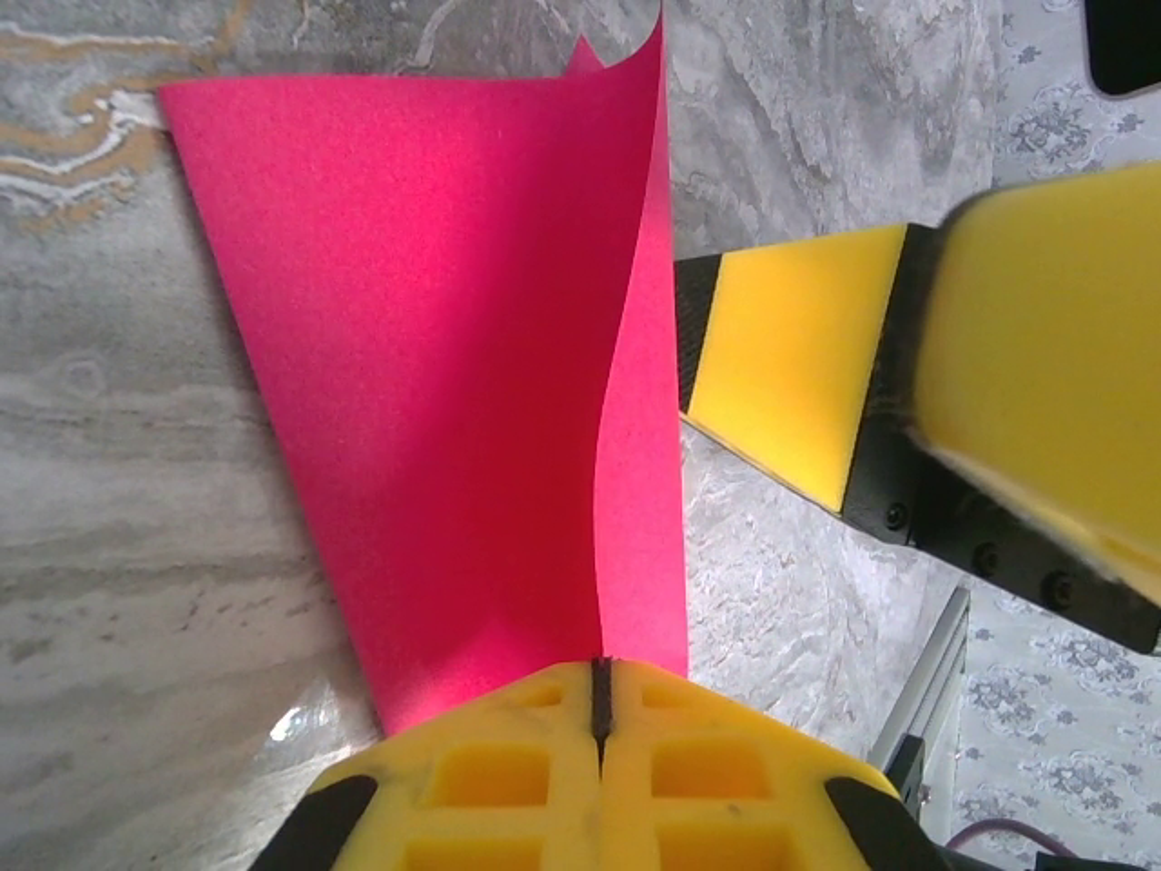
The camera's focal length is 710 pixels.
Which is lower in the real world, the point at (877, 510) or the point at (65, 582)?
the point at (65, 582)
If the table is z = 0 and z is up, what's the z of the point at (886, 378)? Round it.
about 0.04m
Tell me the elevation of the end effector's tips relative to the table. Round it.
about 0.03m
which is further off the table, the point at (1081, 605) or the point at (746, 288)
the point at (1081, 605)
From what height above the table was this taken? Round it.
about 0.08m
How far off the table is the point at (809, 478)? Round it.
about 0.03m
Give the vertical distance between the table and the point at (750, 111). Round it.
about 0.00m
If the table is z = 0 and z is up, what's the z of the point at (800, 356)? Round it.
about 0.03m
